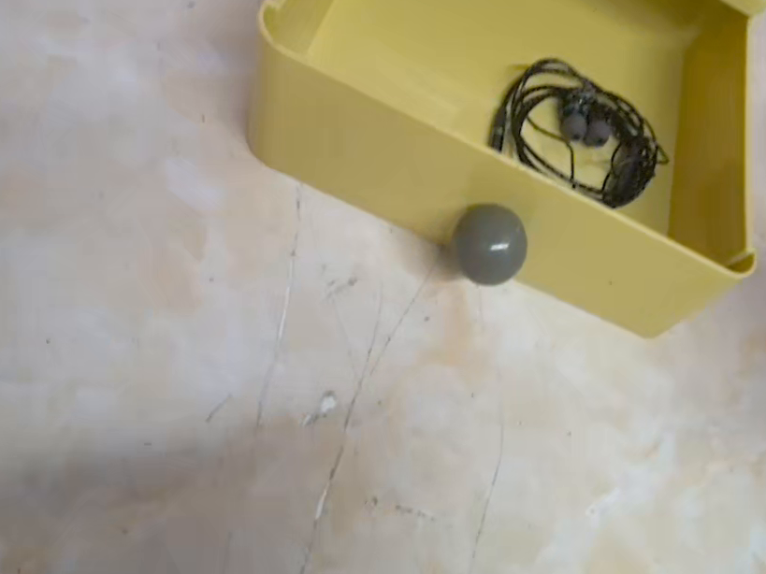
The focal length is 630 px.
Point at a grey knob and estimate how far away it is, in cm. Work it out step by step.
Location: (487, 234)
Opposite edges: (489, 204), (489, 284)
Span in pixels = 284 − 204 = 80 px
Actual span ≈ 2.8 cm
Depth = focal length × actual span / span in pixels = 630 × 2.8 / 80 = 22.1 cm
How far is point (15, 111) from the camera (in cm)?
21.8
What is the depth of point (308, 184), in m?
0.252
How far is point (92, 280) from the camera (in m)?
0.206
